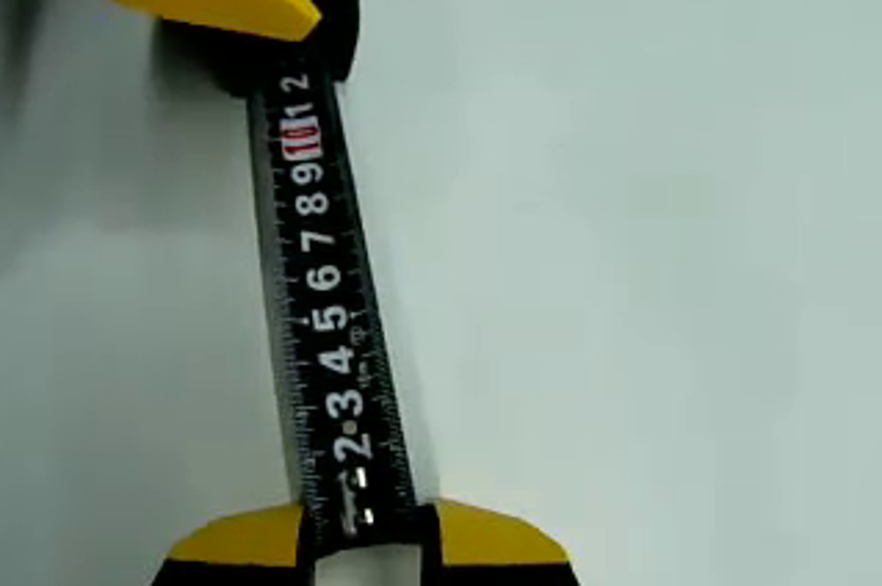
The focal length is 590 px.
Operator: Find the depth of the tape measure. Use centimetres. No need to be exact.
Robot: Looks like 11 cm.
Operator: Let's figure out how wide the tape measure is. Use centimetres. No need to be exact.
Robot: Probably around 2 cm.
